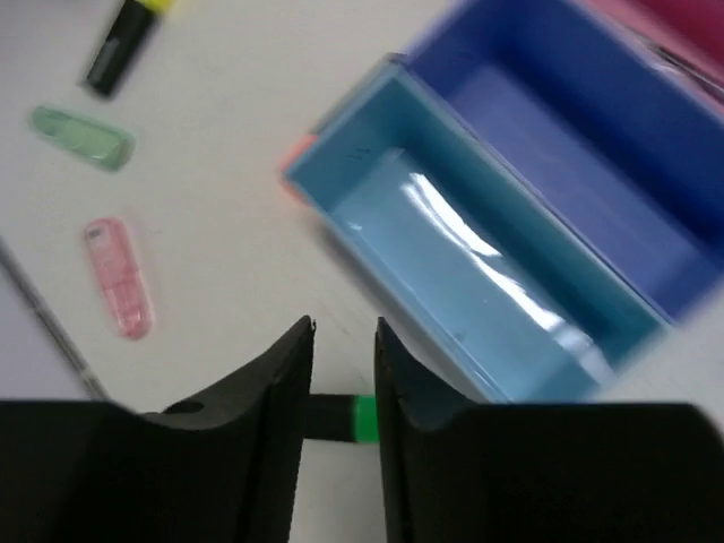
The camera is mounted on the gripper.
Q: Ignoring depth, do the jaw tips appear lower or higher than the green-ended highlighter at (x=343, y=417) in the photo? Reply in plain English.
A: In the photo, the jaw tips appear higher than the green-ended highlighter at (x=343, y=417).
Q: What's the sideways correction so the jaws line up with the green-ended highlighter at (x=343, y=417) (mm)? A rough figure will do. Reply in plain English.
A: Roughly 5 mm to the left for the green-ended highlighter at (x=343, y=417).
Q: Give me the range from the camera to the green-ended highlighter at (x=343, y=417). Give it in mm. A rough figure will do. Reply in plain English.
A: Around 255 mm.
